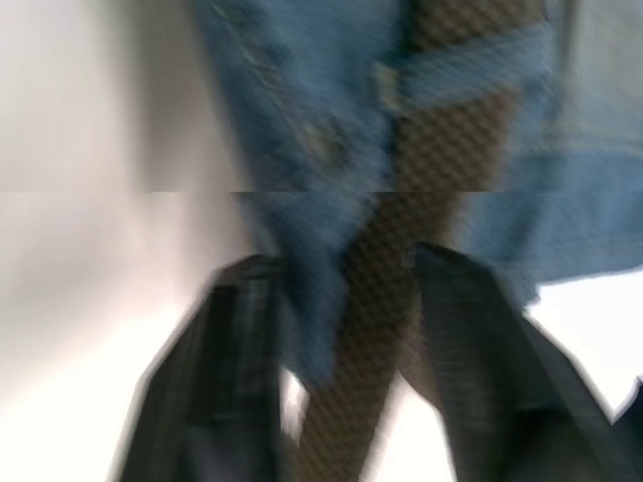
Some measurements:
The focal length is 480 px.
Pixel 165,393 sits 6.5 cm from the camera.
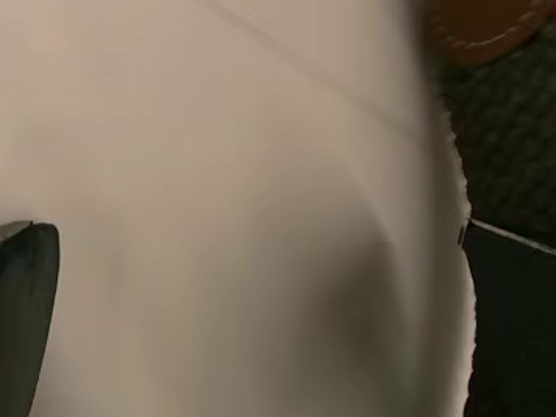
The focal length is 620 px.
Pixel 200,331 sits 10.4 cm from the camera.
